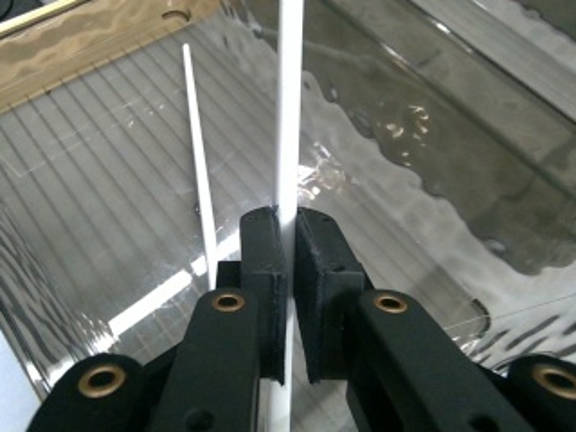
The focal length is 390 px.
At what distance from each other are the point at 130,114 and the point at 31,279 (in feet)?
0.359

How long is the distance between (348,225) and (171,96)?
0.404 feet

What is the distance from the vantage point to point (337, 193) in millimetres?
207

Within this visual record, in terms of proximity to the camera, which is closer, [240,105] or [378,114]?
[378,114]

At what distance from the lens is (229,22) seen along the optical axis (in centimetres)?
22.1

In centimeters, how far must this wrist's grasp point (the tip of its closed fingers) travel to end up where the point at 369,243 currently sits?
9.5

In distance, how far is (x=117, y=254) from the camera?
17.8 cm

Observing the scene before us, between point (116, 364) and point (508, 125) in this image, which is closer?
point (116, 364)

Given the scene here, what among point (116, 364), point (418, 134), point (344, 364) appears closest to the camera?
point (116, 364)

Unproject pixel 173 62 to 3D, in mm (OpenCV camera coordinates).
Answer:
(-69, -93, 230)

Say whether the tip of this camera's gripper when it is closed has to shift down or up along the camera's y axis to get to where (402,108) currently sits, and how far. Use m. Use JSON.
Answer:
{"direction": "up", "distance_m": 0.050}

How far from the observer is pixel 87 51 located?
220 millimetres

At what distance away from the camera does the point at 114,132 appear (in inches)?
8.05

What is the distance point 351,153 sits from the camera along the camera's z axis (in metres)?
0.203

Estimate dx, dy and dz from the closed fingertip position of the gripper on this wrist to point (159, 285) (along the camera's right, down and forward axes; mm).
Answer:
(-58, 24, 61)

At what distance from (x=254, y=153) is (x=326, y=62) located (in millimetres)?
60

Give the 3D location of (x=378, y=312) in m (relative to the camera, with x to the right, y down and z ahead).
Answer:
(0.016, 0.017, 0.070)

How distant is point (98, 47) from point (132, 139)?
6.8cm

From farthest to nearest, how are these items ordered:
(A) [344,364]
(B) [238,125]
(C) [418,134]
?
(B) [238,125] > (C) [418,134] > (A) [344,364]

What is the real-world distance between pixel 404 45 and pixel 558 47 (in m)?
0.169

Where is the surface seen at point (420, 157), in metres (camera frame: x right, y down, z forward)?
(0.055, -0.025, 0.170)

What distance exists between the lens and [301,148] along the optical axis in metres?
0.216

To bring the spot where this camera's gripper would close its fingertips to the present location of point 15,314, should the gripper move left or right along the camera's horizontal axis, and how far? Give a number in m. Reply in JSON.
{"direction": "left", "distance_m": 0.070}

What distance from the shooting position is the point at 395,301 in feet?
0.242

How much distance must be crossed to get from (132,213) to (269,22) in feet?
0.386

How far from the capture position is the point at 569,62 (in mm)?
275
